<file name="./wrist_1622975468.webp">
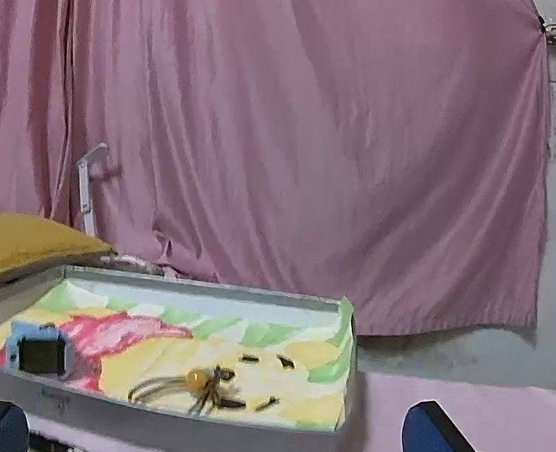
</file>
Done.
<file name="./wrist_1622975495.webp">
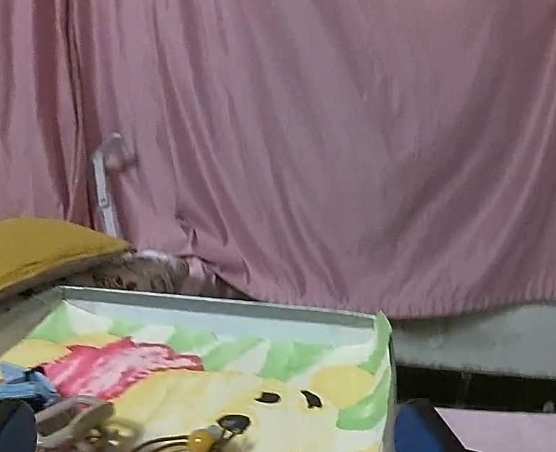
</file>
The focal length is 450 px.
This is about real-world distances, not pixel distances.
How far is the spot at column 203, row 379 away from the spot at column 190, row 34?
1.24 meters
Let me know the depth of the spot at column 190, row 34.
1.31 meters
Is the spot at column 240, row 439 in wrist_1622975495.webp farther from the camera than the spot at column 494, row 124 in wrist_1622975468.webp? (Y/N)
N
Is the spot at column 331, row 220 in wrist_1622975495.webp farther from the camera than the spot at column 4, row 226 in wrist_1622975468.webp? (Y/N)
Y
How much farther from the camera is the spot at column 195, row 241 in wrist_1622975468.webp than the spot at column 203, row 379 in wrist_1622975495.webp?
1.19 meters
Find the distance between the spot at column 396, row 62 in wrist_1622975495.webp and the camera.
1.16 meters
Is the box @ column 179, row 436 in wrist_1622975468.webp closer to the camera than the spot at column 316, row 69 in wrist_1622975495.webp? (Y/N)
Y
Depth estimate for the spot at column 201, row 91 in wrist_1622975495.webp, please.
1.36 meters
